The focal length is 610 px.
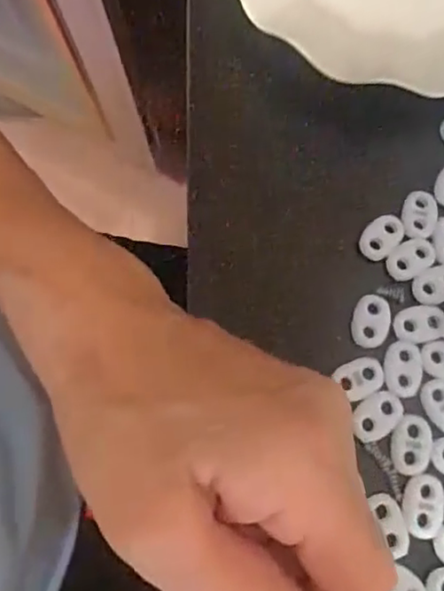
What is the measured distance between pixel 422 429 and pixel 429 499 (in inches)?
1.00

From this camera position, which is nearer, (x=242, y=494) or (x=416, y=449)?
(x=242, y=494)

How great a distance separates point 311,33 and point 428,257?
0.121 meters

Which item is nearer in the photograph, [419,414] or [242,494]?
[242,494]

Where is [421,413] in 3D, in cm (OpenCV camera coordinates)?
(8.0, 4.7, 24.9)

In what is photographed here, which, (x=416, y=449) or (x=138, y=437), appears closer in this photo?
(x=138, y=437)

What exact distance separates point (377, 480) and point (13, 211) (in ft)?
0.564

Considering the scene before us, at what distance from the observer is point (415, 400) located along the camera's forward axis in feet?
0.819

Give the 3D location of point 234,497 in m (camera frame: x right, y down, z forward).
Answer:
(0.003, 0.049, 0.157)

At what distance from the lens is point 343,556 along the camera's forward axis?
0.160 meters

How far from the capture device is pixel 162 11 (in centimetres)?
64.9

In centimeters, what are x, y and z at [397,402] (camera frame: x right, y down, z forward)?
(7.1, 4.3, 24.9)

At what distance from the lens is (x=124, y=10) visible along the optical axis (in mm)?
651

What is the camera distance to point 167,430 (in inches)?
6.31

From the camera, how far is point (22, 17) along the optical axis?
29.59 inches

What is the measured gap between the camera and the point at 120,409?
16.6cm

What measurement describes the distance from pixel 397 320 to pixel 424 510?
0.239ft

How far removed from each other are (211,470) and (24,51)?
2.631 ft

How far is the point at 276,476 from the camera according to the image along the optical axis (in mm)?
155

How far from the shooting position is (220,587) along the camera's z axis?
161 mm

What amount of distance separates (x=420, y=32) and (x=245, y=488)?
0.245m
